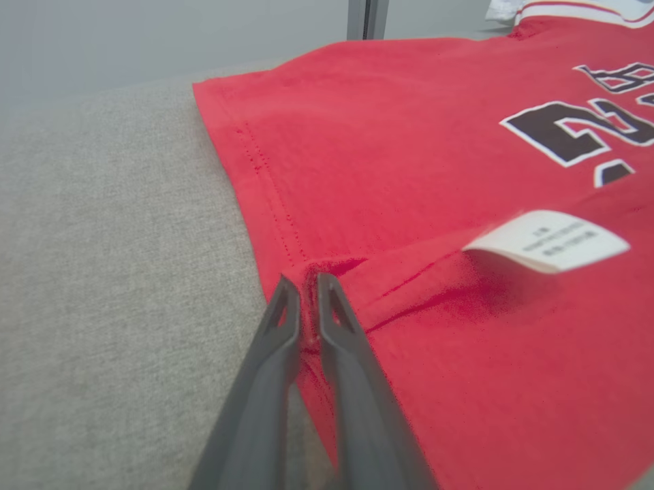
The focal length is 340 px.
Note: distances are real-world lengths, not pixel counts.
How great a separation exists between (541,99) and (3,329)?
0.819 feet

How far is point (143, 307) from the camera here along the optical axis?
0.107m

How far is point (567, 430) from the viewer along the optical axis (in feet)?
0.271

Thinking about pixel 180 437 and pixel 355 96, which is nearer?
pixel 180 437

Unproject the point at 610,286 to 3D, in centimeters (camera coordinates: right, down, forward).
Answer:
(8.8, 1.3, 10.6)

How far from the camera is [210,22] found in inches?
17.45

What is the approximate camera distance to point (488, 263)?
0.347ft

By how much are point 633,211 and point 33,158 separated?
27.3cm

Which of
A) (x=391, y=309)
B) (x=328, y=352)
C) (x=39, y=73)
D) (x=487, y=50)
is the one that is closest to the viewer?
(x=328, y=352)

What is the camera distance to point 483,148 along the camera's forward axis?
0.489 ft

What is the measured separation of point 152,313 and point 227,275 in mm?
26

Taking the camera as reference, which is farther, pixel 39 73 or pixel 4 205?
pixel 39 73

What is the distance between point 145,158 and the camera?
0.520 feet

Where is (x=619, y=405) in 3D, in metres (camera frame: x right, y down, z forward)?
(0.074, 0.041, 0.086)

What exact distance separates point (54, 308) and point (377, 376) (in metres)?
0.108

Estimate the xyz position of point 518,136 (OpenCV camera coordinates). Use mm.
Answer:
(87, -50, 155)

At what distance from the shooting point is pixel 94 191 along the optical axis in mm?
143

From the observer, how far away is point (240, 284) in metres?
0.112

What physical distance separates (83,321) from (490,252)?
12.9 centimetres

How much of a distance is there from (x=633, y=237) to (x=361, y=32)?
528 millimetres

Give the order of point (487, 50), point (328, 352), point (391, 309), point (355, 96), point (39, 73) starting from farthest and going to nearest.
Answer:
point (39, 73) > point (487, 50) > point (355, 96) > point (391, 309) > point (328, 352)

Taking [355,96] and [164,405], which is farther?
[355,96]

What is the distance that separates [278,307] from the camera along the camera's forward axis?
8.6cm
